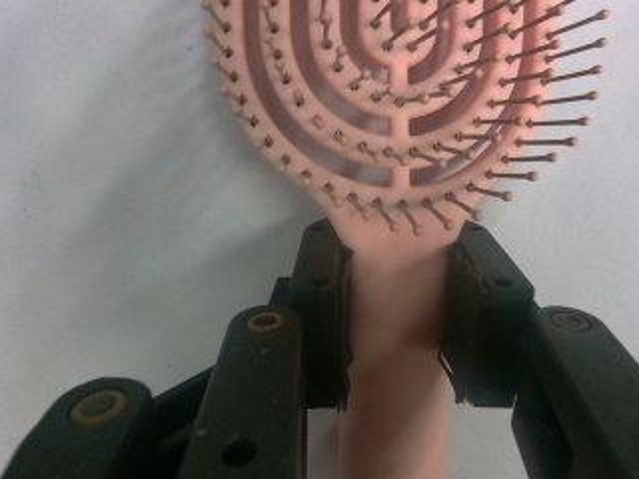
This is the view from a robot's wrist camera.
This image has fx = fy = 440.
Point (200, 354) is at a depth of 11.5 cm.
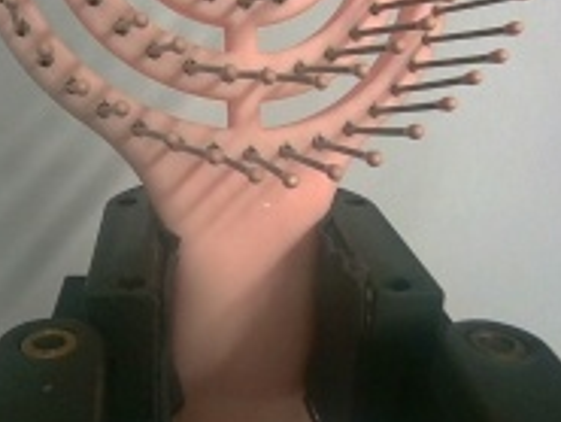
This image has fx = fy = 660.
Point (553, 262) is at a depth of 21.0 cm.
